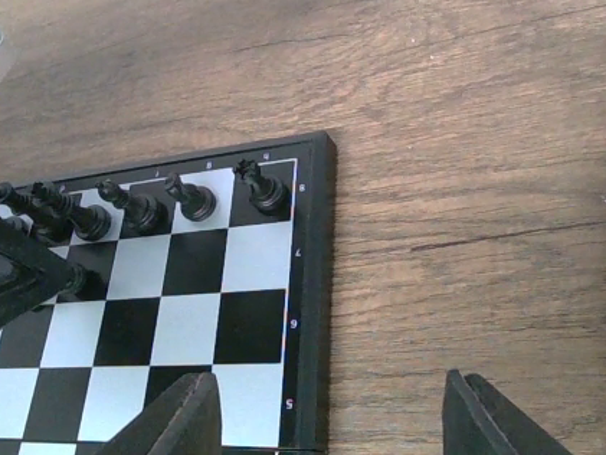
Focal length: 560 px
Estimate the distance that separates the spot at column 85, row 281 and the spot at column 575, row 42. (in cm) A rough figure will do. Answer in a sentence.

The distance from the spot at column 85, row 281 to the spot at column 575, row 42 is 26 centimeters.

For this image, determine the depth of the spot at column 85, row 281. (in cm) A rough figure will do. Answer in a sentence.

From where the picture was taken, the spot at column 85, row 281 is about 29 centimeters away.

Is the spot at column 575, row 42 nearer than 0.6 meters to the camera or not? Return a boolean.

true

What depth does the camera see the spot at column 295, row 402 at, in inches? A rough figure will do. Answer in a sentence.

The estimated depth of the spot at column 295, row 402 from the camera is 9 inches.

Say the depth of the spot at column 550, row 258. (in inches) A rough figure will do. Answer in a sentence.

The depth of the spot at column 550, row 258 is 9 inches.

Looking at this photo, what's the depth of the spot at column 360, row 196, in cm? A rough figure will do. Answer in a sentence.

The distance from the camera to the spot at column 360, row 196 is 27 centimeters.

